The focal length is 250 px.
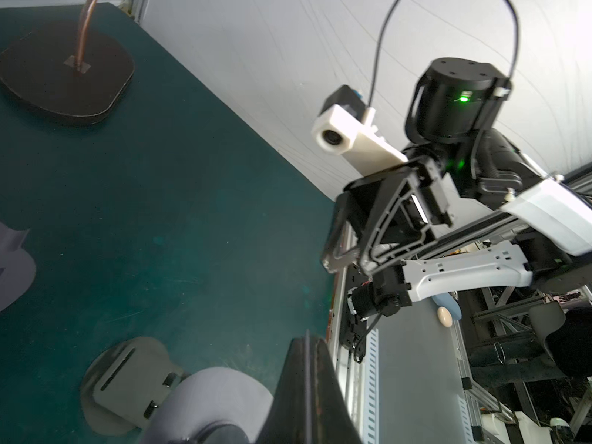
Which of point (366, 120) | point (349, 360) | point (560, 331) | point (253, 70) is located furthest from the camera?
point (560, 331)

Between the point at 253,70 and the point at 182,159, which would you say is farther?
the point at 253,70

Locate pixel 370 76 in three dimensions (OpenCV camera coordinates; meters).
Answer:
(0.171, -0.311, 0.549)

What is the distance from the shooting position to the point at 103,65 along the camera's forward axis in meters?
0.433

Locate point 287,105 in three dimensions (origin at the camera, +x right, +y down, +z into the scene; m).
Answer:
(-0.020, -0.284, 0.642)

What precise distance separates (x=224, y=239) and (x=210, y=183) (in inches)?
4.35

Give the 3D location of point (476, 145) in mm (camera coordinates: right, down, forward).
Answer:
(181, -71, 235)

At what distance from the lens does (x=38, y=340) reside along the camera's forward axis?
268 millimetres

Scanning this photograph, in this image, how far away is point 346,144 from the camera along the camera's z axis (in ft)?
0.698

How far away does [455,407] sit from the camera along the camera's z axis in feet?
2.101

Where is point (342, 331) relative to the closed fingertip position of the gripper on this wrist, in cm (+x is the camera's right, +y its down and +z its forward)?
(9.1, 16.5, 42.2)

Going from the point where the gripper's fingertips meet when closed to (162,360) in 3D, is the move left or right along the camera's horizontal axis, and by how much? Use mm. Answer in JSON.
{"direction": "left", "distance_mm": 161}

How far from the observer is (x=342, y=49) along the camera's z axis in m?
0.532

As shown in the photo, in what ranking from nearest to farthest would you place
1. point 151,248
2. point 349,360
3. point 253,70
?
point 151,248
point 349,360
point 253,70

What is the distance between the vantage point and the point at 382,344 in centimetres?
57.6

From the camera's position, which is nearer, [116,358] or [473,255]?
[116,358]

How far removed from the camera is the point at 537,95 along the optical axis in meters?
0.485

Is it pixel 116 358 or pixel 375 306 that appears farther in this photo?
pixel 375 306

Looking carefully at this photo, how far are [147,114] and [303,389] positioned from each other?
53.4 centimetres

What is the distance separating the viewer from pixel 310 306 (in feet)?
1.645

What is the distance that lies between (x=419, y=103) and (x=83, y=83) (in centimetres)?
48.4

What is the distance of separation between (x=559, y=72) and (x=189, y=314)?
78.7 cm

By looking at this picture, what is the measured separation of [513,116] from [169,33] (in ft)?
2.683

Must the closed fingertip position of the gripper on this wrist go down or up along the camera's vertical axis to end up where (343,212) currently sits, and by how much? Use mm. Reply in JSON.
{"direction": "up", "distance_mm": 56}

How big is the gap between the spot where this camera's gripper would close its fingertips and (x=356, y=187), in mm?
176

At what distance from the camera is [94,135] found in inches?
15.47

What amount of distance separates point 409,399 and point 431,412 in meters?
0.082
